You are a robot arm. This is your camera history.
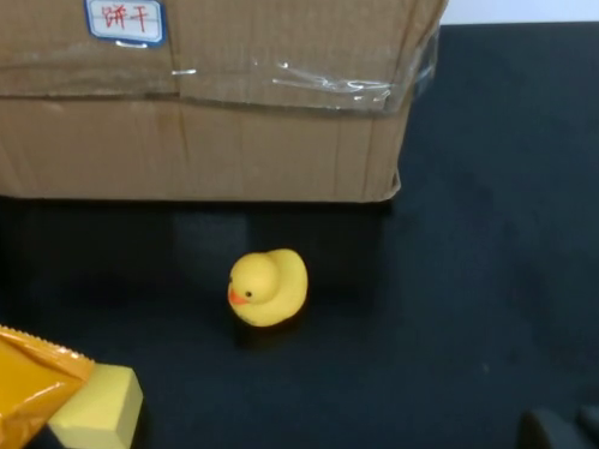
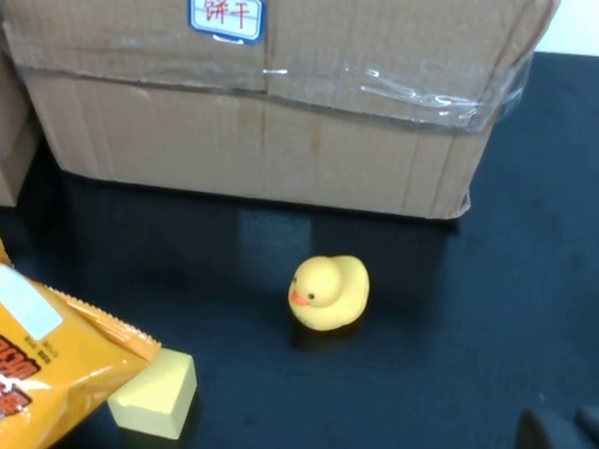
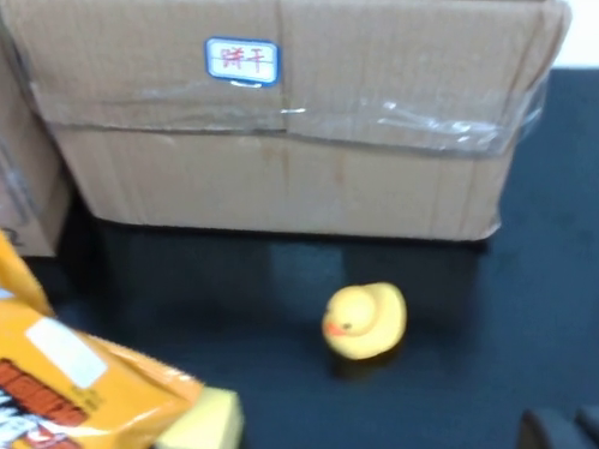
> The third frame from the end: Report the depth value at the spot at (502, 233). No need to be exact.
About 49 cm.
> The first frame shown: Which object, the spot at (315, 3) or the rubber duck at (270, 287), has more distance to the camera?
The rubber duck at (270, 287).
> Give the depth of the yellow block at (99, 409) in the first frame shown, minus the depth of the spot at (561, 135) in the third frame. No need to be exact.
-21 cm.
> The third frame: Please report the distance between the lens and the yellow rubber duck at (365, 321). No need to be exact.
About 42 cm.
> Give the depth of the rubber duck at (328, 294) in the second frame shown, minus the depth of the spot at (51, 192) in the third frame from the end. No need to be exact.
-7 cm.
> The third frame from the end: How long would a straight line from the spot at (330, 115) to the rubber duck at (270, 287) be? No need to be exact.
About 11 cm.
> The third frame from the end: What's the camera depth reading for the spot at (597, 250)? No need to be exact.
About 48 cm.
